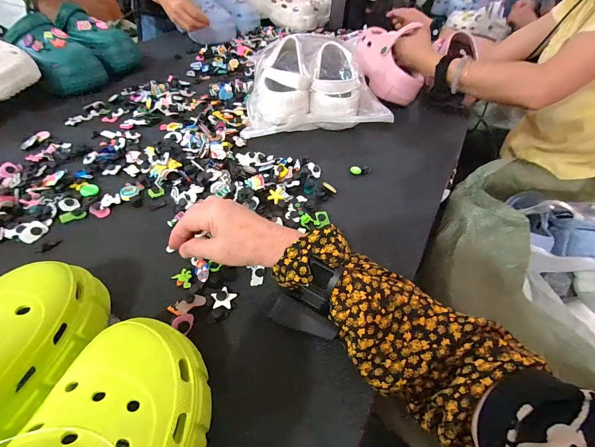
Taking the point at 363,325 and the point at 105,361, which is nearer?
the point at 105,361

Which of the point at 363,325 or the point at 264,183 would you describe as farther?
the point at 264,183

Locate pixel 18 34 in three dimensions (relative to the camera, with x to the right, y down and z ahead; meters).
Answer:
(-0.595, -0.400, 0.601)

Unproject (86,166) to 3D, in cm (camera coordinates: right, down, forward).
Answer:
(-35.1, -9.4, 47.2)

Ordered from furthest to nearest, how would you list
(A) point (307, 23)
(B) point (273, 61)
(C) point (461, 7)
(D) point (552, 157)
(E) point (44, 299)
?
(C) point (461, 7)
(A) point (307, 23)
(D) point (552, 157)
(B) point (273, 61)
(E) point (44, 299)

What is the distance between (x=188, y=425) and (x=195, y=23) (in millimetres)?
927

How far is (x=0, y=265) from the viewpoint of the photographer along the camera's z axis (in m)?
0.349

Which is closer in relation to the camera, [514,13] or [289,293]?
[289,293]

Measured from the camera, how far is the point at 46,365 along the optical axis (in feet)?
0.754

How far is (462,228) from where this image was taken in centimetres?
48.2

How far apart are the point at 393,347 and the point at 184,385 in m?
0.180

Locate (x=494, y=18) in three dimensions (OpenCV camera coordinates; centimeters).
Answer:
(90.4, -94.0, 134.9)

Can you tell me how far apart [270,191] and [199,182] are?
0.382 ft

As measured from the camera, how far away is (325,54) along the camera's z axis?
22.60 inches

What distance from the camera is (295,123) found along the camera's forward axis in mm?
569

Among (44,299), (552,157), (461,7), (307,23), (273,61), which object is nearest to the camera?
(44,299)

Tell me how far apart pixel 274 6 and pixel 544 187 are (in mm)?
989

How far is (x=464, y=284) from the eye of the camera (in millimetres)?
469

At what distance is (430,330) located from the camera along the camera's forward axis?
0.856ft

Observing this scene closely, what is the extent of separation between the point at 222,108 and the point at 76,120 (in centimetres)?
28.4

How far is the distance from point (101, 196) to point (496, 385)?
1.708 ft

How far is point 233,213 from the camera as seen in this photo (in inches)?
11.32

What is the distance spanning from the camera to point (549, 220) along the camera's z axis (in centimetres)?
55.8
